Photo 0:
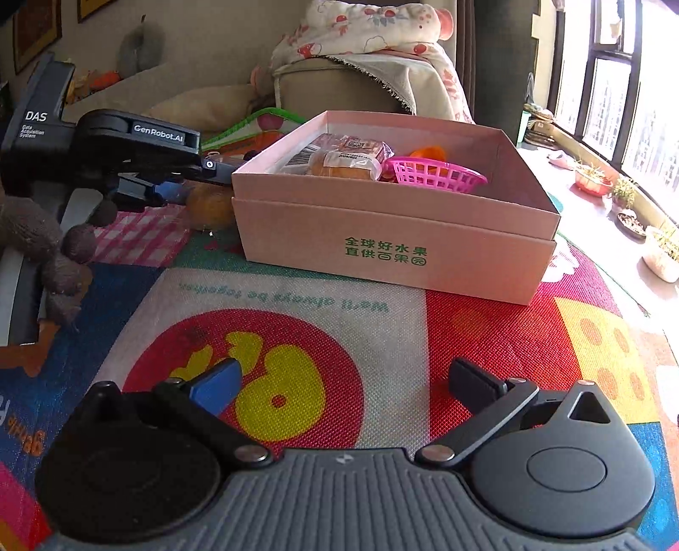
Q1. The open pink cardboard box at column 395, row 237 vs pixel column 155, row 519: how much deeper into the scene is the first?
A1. Around 14.6 centimeters deeper.

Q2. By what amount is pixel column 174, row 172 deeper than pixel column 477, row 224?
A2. My estimate is 3.0 centimeters.

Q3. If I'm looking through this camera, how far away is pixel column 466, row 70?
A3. The camera is 65.4 centimeters from pixel column 466, row 70.

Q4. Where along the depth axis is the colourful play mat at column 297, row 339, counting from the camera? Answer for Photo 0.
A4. I'd estimate 17.2 centimeters.

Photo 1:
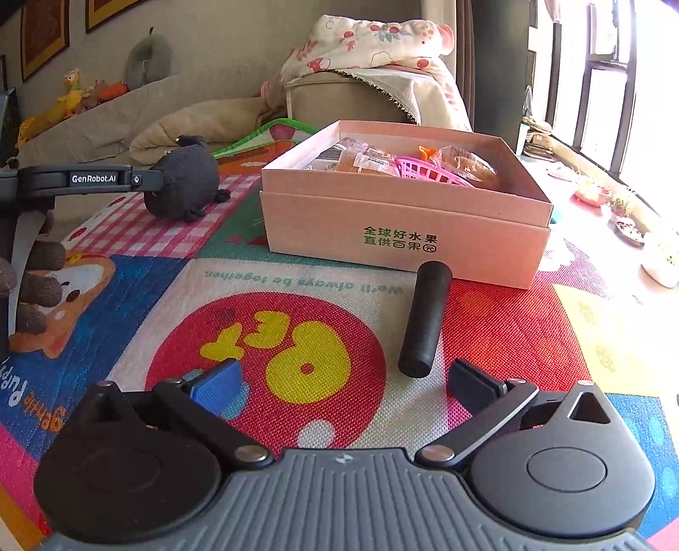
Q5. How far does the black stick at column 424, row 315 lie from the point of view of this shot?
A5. Close to 16.4 centimeters.

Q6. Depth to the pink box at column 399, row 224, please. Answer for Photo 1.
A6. Roughly 20.0 centimeters.

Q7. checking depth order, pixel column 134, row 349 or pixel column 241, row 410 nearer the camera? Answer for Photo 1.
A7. Pixel column 241, row 410 sits closer.

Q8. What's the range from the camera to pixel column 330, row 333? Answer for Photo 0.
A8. It's 17.5 centimeters away.

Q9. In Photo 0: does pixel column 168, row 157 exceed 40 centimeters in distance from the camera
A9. No

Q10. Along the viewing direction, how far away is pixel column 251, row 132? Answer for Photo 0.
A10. It's roughly 45.5 centimeters from the lens.

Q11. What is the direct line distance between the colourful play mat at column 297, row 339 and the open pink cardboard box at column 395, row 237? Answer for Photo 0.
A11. I get 8.0 centimeters.

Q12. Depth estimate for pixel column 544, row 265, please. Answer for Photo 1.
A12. The camera is 22.7 centimeters from pixel column 544, row 265.

